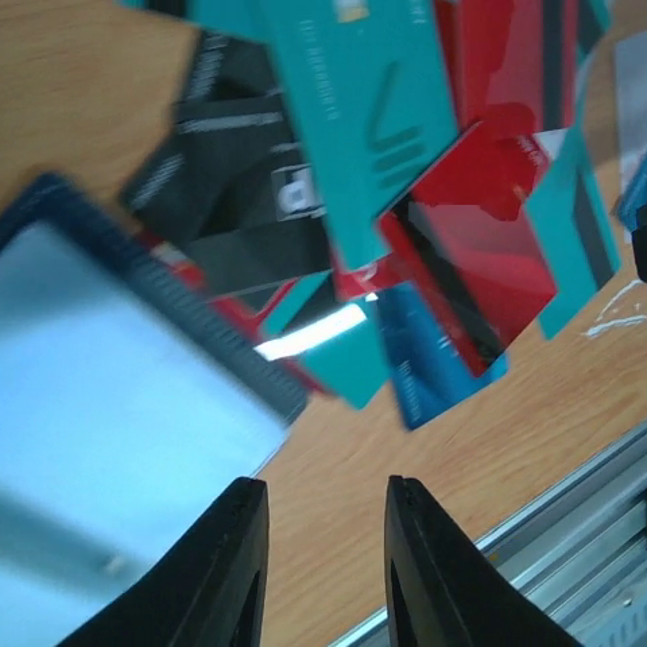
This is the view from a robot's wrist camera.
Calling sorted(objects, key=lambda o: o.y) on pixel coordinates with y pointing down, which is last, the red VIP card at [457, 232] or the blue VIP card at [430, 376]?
The blue VIP card
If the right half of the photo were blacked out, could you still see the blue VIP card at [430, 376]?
No
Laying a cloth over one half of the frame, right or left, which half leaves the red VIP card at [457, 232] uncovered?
Left
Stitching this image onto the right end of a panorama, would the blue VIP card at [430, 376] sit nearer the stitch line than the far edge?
No
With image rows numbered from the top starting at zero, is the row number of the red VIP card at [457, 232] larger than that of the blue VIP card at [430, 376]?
No
